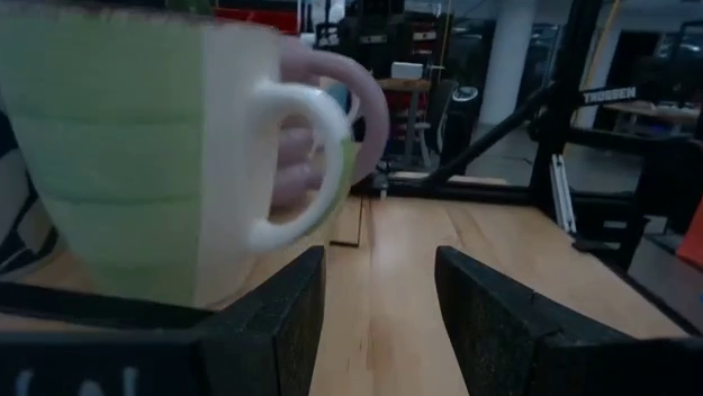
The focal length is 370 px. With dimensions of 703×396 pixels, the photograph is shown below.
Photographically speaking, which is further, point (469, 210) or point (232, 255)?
point (469, 210)

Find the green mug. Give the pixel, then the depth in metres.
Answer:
(115, 165), 0.104 metres

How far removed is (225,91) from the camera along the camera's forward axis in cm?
10.7

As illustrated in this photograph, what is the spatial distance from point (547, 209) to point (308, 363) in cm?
72.2

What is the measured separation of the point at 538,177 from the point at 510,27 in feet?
16.008

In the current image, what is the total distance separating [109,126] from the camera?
98mm

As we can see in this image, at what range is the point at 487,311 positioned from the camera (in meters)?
0.074

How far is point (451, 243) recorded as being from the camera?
0.542 m

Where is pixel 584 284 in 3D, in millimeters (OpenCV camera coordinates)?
(299, 111, 460)

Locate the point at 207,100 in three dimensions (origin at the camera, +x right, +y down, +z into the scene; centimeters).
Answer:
(-4.1, -2.8, 10.5)

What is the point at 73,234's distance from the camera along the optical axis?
0.120 metres

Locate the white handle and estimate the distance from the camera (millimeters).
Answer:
[338, 134], 114 millimeters

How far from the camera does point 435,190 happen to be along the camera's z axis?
0.724 m

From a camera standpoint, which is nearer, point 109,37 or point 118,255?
point 109,37

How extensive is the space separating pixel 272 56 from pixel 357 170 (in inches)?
4.40

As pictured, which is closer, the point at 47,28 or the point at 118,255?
the point at 47,28

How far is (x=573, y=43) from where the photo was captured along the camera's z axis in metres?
0.611

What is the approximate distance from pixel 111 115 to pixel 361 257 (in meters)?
0.408

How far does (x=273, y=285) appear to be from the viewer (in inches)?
3.09
